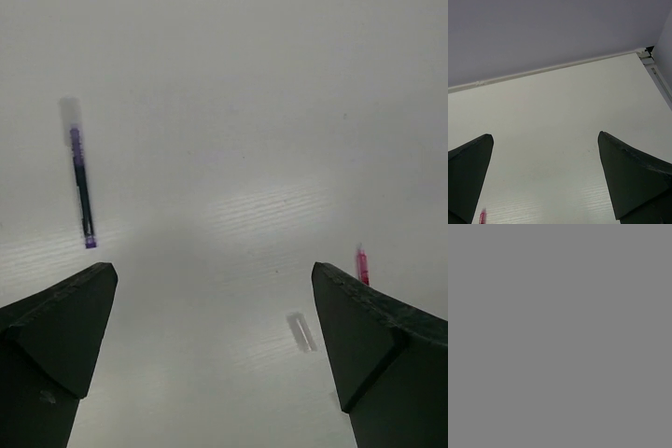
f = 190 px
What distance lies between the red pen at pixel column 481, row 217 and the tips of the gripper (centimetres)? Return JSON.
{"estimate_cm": 32.3}
